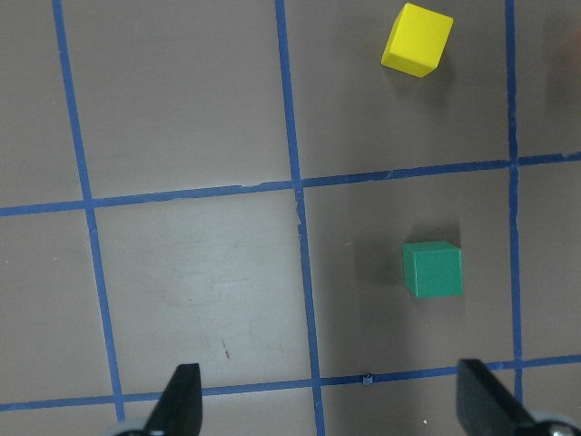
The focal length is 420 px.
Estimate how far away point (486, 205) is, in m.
0.474
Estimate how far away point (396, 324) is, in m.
0.493
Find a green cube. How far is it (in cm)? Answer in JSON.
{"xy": [433, 269], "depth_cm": 43.3}
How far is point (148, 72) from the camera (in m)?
0.459
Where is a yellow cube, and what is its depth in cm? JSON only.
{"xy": [416, 40], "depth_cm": 40.5}
